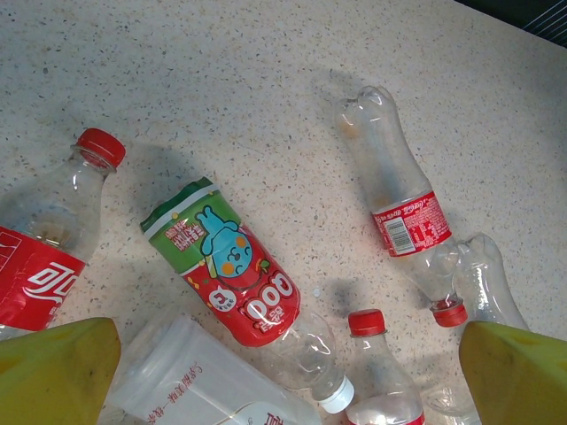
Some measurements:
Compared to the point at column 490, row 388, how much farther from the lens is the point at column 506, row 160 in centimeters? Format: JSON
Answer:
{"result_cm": 39.6}
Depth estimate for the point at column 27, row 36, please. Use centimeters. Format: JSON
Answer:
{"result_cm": 26.7}
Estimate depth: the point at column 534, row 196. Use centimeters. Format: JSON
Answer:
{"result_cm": 48.5}
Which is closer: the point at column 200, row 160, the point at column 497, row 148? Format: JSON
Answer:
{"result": "point at column 200, row 160"}
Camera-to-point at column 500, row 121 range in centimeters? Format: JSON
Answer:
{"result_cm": 49.0}
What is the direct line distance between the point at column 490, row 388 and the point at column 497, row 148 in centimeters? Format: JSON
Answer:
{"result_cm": 48.3}
